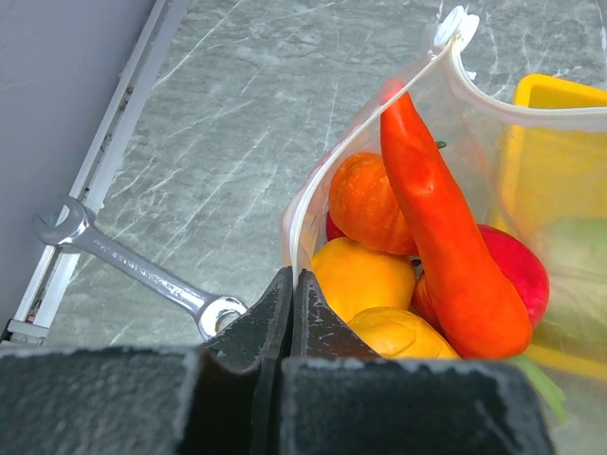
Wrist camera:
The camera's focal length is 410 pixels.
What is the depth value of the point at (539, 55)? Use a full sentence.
The distance between the lens and the point at (539, 55) is 17.1 inches.
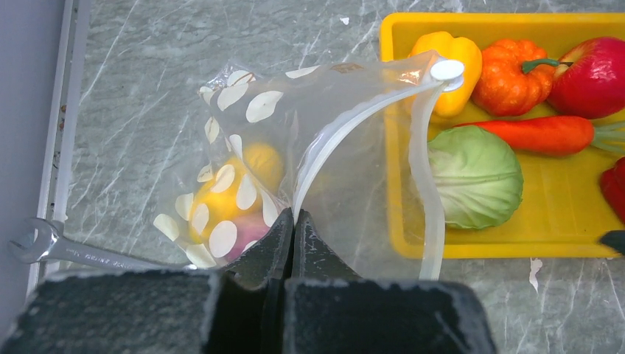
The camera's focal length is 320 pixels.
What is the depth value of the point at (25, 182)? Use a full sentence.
The distance between the lens and the point at (25, 182) is 14.2 inches.
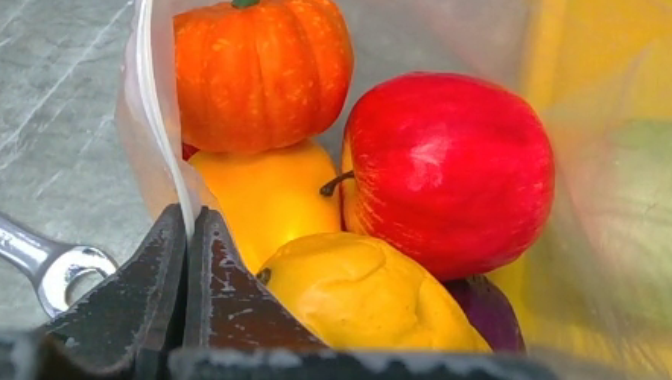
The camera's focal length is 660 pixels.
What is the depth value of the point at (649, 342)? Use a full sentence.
The distance between the lens and the point at (649, 342) is 12.7 inches.
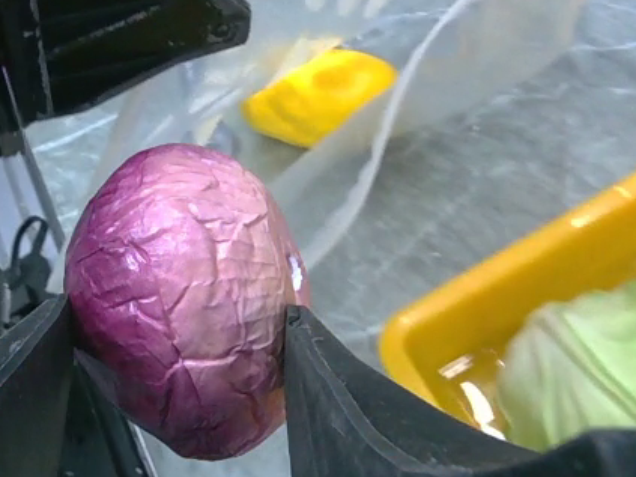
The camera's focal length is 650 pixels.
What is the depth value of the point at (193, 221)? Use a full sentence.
The distance between the lens and the point at (193, 221) is 5.2 inches.
